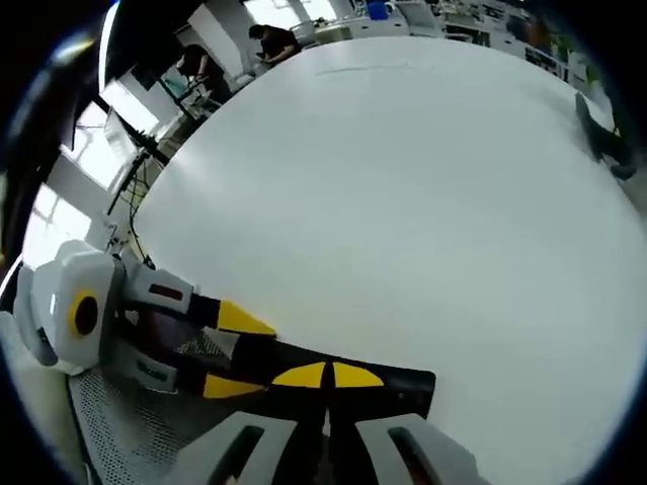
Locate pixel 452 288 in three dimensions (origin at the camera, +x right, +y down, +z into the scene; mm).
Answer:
(92, 31, 131)

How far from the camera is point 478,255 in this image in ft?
0.434

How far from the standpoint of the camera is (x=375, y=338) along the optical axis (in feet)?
0.445

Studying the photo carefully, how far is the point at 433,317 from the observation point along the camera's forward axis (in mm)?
127

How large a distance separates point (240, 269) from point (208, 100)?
7.217 feet

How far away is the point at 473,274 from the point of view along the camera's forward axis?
0.128 metres

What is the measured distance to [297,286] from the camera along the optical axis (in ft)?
0.579

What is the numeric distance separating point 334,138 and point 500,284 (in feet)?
0.804

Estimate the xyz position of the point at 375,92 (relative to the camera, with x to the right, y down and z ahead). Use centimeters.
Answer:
(8.5, -25.7, 29.0)

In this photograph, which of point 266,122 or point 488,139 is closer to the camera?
point 488,139

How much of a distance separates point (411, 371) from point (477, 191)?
161 mm

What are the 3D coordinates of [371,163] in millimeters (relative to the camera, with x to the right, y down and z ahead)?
(50, -84, 212)

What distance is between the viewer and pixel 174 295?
0.119 meters

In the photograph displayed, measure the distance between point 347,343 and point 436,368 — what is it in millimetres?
67

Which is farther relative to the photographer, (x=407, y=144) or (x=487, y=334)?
(x=407, y=144)

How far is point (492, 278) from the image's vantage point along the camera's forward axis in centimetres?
12.0

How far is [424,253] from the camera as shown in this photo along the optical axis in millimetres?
150

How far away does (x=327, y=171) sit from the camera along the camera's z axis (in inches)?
8.97

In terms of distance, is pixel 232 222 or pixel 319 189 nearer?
pixel 319 189

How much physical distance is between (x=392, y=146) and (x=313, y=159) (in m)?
0.095

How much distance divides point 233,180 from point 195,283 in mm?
162

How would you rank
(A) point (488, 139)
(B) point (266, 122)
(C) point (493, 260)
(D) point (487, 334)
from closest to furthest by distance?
(D) point (487, 334), (C) point (493, 260), (A) point (488, 139), (B) point (266, 122)

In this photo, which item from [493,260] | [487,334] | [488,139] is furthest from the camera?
[488,139]
